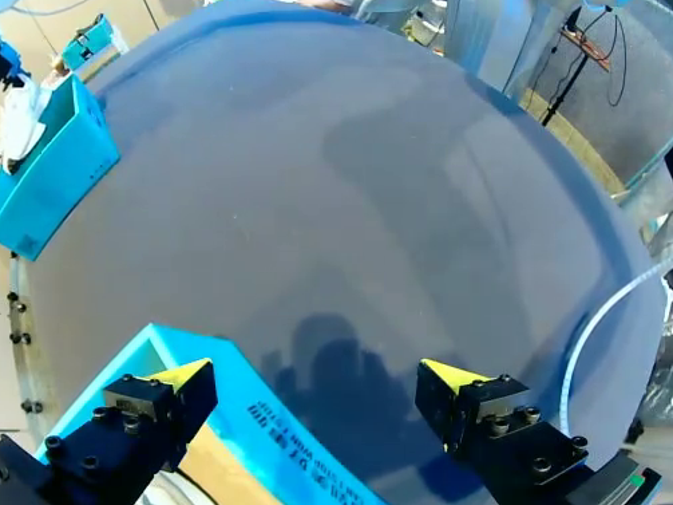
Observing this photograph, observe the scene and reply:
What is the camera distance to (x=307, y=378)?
27.3 cm

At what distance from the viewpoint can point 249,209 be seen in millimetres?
345

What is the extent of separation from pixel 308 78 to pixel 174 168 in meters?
0.281

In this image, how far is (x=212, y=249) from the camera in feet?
1.070

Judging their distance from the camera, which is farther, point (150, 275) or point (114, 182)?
point (114, 182)

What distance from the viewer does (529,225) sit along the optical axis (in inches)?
13.11

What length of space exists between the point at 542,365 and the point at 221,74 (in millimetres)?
737

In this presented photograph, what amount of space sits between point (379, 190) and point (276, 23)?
599 millimetres

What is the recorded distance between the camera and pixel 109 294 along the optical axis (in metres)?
0.306

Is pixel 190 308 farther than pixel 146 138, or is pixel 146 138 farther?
pixel 146 138

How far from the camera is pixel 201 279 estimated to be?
0.313 m

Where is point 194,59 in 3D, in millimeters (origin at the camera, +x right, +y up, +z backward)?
(-334, 474, -507)

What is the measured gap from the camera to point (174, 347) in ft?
0.519

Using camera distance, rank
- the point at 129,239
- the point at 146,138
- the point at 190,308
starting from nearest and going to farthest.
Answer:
1. the point at 190,308
2. the point at 129,239
3. the point at 146,138

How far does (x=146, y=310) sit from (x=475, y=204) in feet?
1.487

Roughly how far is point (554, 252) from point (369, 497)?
1.269 ft

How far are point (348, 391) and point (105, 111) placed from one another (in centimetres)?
80.5

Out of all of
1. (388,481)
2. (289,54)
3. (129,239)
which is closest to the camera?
(388,481)

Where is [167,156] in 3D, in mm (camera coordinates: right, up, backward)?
(-275, 161, -387)

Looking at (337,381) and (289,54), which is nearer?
(337,381)

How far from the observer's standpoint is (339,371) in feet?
0.902

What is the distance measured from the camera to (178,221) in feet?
1.123

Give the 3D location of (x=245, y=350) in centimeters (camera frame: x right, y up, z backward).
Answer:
(-9.8, -10.6, -28.3)
